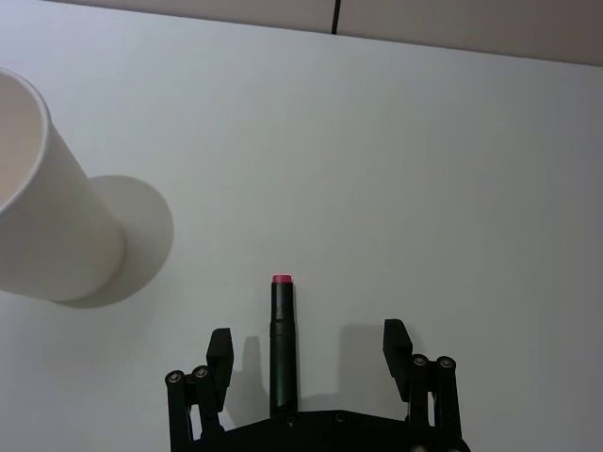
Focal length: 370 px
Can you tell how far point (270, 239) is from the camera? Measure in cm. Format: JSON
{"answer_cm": 28.3}
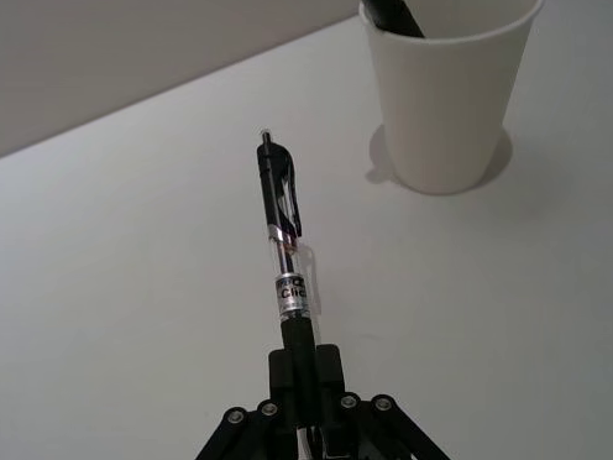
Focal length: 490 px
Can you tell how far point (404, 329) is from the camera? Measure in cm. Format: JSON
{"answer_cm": 26.0}
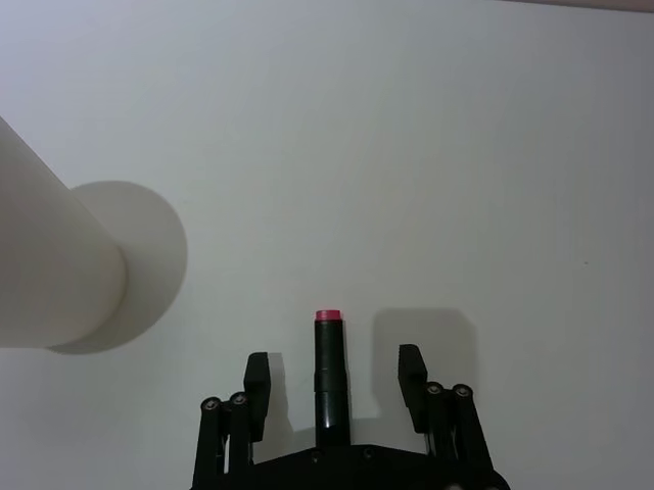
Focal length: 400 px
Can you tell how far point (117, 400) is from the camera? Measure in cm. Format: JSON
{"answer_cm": 21.5}
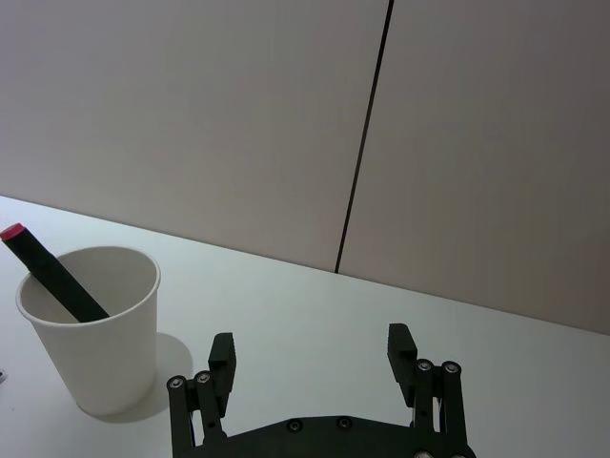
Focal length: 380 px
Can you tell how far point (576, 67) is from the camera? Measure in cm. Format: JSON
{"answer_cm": 32.4}
